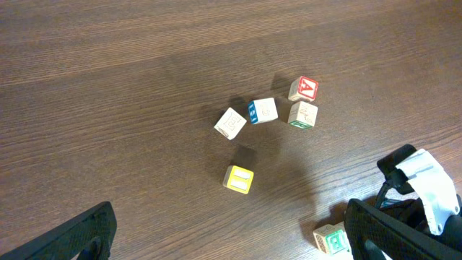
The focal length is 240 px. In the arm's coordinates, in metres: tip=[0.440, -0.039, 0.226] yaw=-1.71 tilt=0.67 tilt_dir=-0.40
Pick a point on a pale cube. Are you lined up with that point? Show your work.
Pale cube: at (232, 122)
Spot straight below the gripper: (196, 186)
Error right in the image ≈ 0.043 m
Error up in the image ≈ 0.086 m
Image right, in the arm's axes = (cos(yaw), sin(yaw)) = (cos(-1.71), sin(-1.71)) = (-0.139, -0.990)
Image up, in the arm's axes = (-sin(yaw), cos(yaw)) = (0.990, -0.139)
Move = error right × image right + error up × image up = 0.043 × (-0.139, -0.990) + 0.086 × (0.990, -0.139) = (0.079, -0.055) m
New position = tip + move = (0.440, -0.039) + (0.079, -0.055) = (0.519, -0.094) m
Distance to move = √(0.079² + (-0.055)²) = 0.096 m
Lined up (within 0.02 m)? 0.096 ≥ 0.02, so no
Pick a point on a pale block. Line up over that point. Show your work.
Pale block: at (304, 87)
Spot straight below the gripper: (196, 186)
Error right in the image ≈ 0.152 m
Error up in the image ≈ 0.147 m
Image right, in the arm's axes = (cos(yaw), sin(yaw)) = (cos(-1.71), sin(-1.71)) = (-0.139, -0.990)
Image up, in the arm's axes = (-sin(yaw), cos(yaw)) = (0.990, -0.139)
Move = error right × image right + error up × image up = 0.152 × (-0.139, -0.990) + 0.147 × (0.990, -0.139) = (0.124, -0.171) m
New position = tip + move = (0.440, -0.039) + (0.124, -0.171) = (0.564, -0.210) m
Distance to move = √(0.124² + (-0.171)²) = 0.211 m
Already lined up (within 0.02 m)? 0.211 ≥ 0.02, so no
